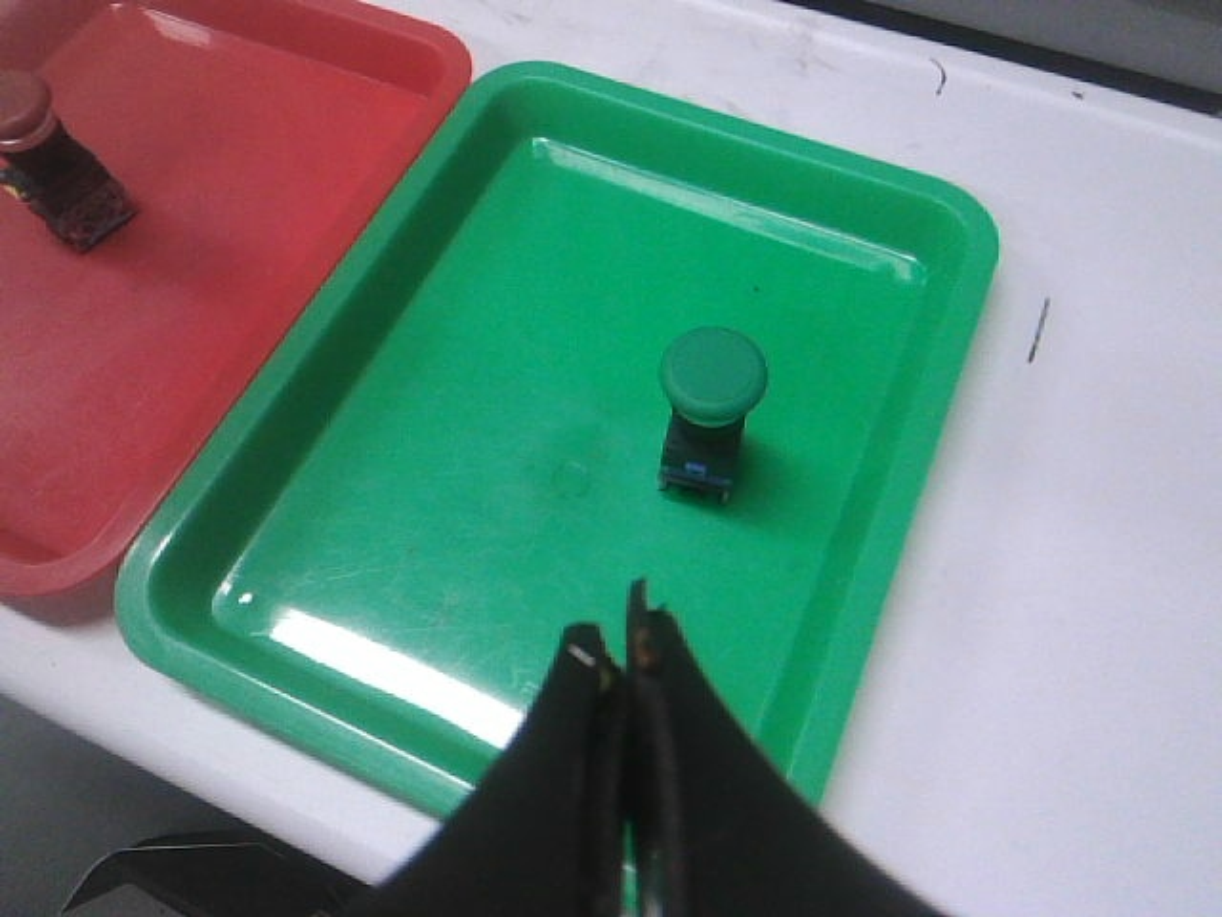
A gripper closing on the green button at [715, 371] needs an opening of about 3.8 cm.
